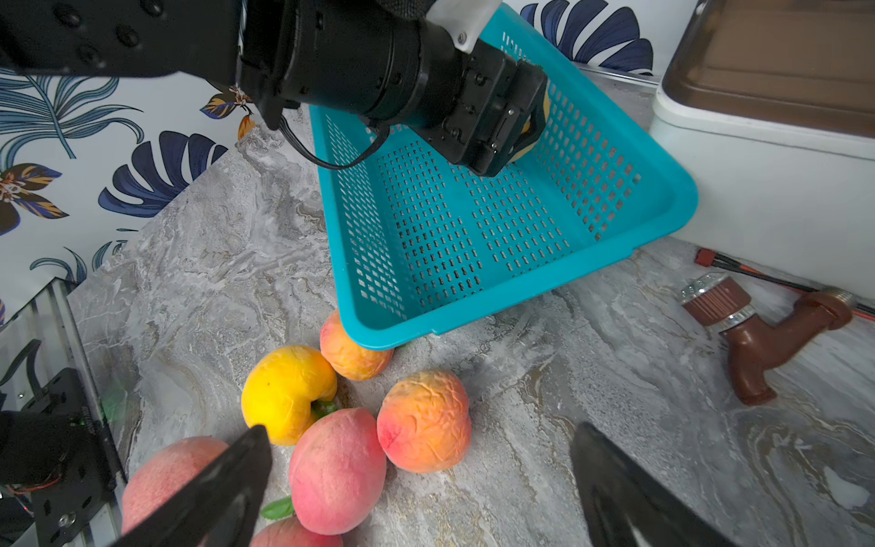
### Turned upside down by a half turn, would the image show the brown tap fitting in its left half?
yes

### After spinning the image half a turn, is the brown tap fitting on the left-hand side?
yes

